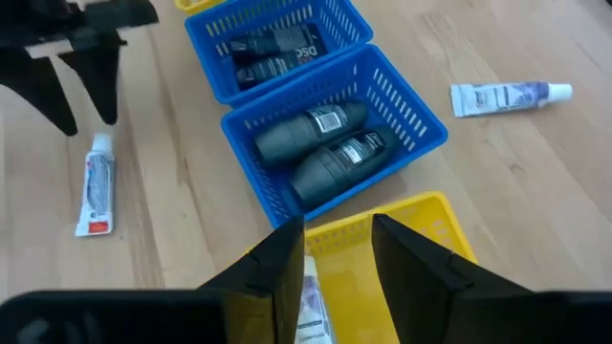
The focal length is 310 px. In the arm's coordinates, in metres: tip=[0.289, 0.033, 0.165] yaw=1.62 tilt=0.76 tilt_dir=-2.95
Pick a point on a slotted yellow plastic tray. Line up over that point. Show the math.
Slotted yellow plastic tray: at (338, 242)
Where the gripper would land: (345, 270)
Gap right in the picture ≈ -0.004 m
Gap up in the picture ≈ 0.020 m
Picture right, in the arm's axes = (cos(yaw), sin(yaw)) = (cos(1.62), sin(1.62)) = (-0.049, 0.999)
Picture up, in the arm's axes = (-sin(yaw), cos(yaw)) = (-0.999, -0.049)
Move = gap right × picture right + gap up × picture up = -0.004 × (-0.049, 0.999) + 0.020 × (-0.999, -0.049) = (-0.020, -0.005) m
Goal = tip + move = (0.289, 0.033) + (-0.020, -0.005) = (0.269, 0.028) m
Length of the move = √((-0.020)² + (-0.005)²) = 0.021 m
Lined up already (within 0.02 m)? 0.021 ≥ 0.02, so no
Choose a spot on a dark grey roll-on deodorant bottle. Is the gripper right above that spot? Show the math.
Dark grey roll-on deodorant bottle: at (296, 137)
Where the gripper would land: (345, 270)
Gap right in the picture ≈ -0.036 m
Gap up in the picture ≈ 0.107 m
Picture right, in the arm's axes = (cos(yaw), sin(yaw)) = (cos(1.62), sin(1.62)) = (-0.049, 0.999)
Picture up, in the arm's axes = (-sin(yaw), cos(yaw)) = (-0.999, -0.049)
Move = gap right × picture right + gap up × picture up = -0.036 × (-0.049, 0.999) + 0.107 × (-0.999, -0.049) = (-0.105, -0.041) m
Goal = tip + move = (0.289, 0.033) + (-0.105, -0.041) = (0.184, -0.008) m
Length of the move = √((-0.105)² + (-0.041)²) = 0.113 m
Lined up (within 0.02 m)? 0.113 ≥ 0.02, so no
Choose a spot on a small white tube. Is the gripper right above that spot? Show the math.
Small white tube: at (94, 225)
Where the gripper would land: (345, 270)
Gap right in the picture ≈ -0.232 m
Gap up in the picture ≈ 0.040 m
Picture right, in the arm's axes = (cos(yaw), sin(yaw)) = (cos(1.62), sin(1.62)) = (-0.049, 0.999)
Picture up, in the arm's axes = (-sin(yaw), cos(yaw)) = (-0.999, -0.049)
Move = gap right × picture right + gap up × picture up = -0.232 × (-0.049, 0.999) + 0.040 × (-0.999, -0.049) = (-0.029, -0.234) m
Goal = tip + move = (0.289, 0.033) + (-0.029, -0.234) = (0.260, -0.201) m
Length of the move = √((-0.029)² + (-0.234)²) = 0.236 m
Lined up (within 0.02 m)? 0.236 ≥ 0.02, so no
